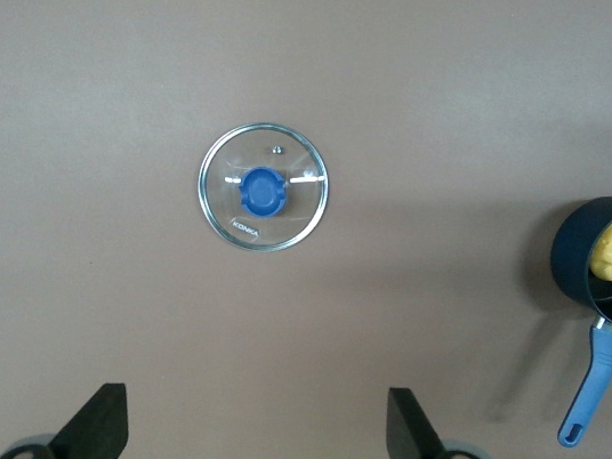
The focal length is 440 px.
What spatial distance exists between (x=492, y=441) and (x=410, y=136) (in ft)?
1.607

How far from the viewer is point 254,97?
1.901 feet

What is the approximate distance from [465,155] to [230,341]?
16.49 inches

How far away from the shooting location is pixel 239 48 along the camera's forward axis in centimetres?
56.8

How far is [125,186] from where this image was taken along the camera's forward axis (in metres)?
0.585

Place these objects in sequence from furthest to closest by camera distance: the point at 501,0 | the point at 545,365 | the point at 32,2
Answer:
the point at 545,365
the point at 501,0
the point at 32,2

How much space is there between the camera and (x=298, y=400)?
2.151ft

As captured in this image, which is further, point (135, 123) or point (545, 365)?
point (545, 365)

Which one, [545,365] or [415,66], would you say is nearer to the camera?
[415,66]

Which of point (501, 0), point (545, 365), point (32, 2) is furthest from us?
point (545, 365)

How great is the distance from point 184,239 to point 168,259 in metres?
0.037

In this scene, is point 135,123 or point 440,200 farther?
point 440,200

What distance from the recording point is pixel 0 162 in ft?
1.862

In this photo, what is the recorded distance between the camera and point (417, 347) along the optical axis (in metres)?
0.655

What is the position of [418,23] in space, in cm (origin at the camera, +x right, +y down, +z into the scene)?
(14.3, -26.3, 57.9)

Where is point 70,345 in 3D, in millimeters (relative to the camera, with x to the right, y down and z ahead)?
(-341, 168, 616)

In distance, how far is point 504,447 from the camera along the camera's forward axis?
2.278 ft

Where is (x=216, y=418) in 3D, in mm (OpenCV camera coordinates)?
(-136, 286, 651)

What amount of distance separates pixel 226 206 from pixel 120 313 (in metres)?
0.218

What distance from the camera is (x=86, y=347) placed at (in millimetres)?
619

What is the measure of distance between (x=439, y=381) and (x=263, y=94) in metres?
0.488

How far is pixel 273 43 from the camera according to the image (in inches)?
22.44

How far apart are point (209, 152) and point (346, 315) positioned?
0.298 meters
